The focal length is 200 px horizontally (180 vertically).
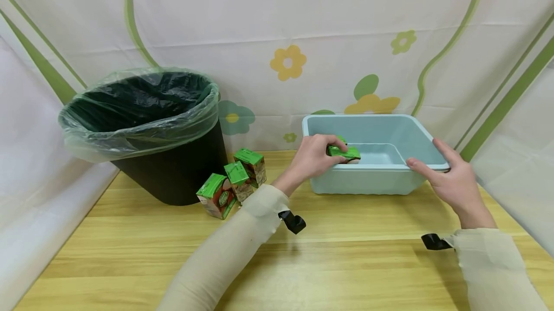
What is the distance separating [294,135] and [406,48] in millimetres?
346

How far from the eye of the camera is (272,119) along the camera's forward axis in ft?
1.88

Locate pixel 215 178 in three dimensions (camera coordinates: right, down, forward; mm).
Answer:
(-134, 54, 432)

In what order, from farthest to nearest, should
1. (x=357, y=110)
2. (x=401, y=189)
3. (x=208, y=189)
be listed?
(x=357, y=110) → (x=401, y=189) → (x=208, y=189)

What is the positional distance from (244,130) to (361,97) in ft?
1.11

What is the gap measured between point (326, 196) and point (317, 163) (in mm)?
208

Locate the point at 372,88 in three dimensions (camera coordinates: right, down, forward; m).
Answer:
(0.234, -0.186, 0.495)

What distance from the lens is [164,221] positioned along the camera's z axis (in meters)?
0.48

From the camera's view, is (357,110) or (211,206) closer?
(211,206)

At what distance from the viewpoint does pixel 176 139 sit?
343 millimetres

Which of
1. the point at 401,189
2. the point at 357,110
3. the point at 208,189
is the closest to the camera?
the point at 208,189

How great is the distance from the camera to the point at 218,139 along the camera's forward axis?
1.523ft

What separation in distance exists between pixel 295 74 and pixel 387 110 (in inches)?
11.08

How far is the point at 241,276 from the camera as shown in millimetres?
386

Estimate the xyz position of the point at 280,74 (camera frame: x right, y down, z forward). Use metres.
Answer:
(0.008, -0.209, 0.467)

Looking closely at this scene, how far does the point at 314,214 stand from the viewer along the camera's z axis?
1.557ft

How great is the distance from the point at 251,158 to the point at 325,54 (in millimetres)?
303

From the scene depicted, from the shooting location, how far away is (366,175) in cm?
44.0

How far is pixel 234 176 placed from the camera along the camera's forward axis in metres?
0.43

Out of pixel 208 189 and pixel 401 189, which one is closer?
pixel 208 189

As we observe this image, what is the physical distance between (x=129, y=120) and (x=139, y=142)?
247 mm

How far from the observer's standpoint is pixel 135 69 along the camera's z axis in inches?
17.42

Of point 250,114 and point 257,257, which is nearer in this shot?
point 257,257
